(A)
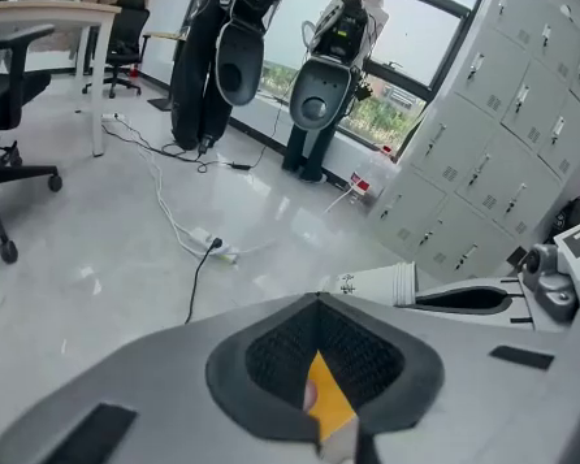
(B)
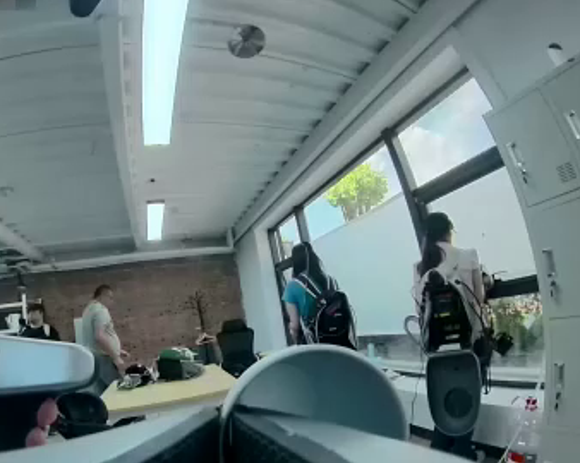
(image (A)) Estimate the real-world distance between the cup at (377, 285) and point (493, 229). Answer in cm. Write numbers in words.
One hundred twenty-two centimetres.
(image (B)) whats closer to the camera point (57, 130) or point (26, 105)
Point (26, 105).
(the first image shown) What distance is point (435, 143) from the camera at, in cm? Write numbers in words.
Seventy-seven centimetres.
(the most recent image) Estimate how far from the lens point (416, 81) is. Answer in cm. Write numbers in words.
One hundred eighty-two centimetres.
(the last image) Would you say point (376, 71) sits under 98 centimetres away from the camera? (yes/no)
No.
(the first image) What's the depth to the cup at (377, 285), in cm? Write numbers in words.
Seventeen centimetres.
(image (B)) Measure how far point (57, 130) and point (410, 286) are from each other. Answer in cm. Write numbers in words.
Three hundred twenty-six centimetres.
